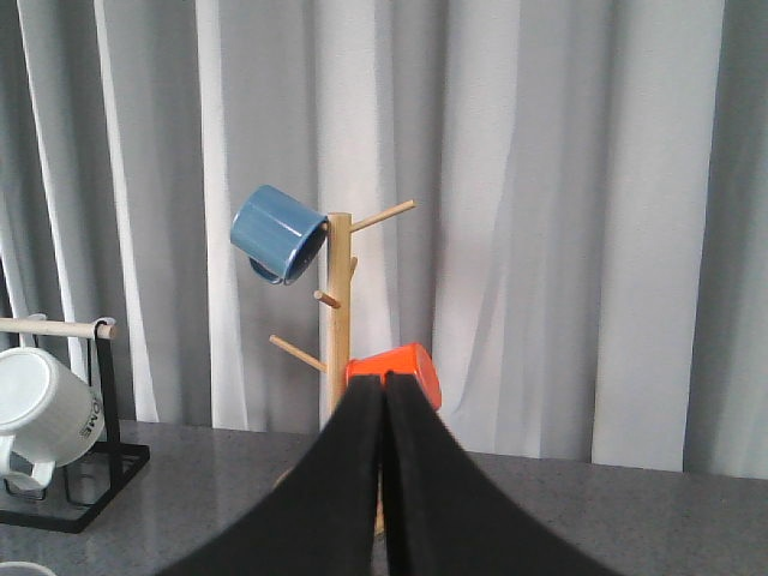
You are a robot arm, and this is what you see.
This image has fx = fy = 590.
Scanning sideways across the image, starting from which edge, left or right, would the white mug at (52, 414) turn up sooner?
left
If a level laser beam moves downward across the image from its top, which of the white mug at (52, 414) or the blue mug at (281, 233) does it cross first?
the blue mug
